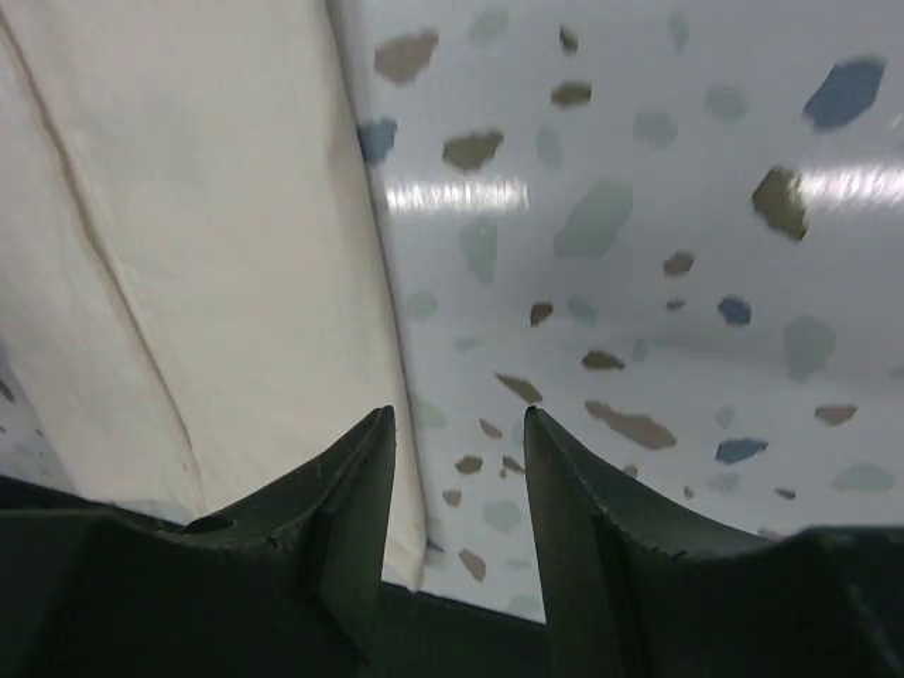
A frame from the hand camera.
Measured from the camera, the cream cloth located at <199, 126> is nineteen centimetres away.
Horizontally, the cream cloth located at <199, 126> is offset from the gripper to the left.
